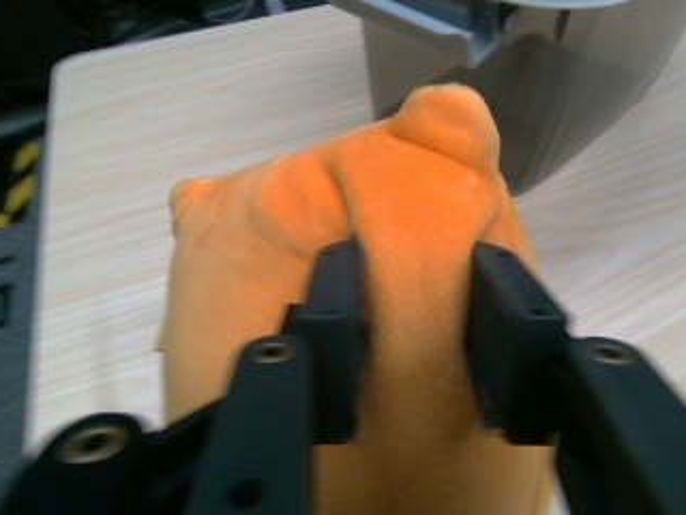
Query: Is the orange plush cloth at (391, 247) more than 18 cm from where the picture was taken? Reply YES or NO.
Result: NO
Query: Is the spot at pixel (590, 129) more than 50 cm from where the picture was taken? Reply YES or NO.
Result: NO
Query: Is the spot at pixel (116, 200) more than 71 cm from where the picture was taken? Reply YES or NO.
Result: NO
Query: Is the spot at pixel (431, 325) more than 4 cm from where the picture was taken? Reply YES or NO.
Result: YES
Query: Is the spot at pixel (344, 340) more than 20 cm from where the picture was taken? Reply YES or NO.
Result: NO
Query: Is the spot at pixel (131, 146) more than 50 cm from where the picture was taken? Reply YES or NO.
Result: NO
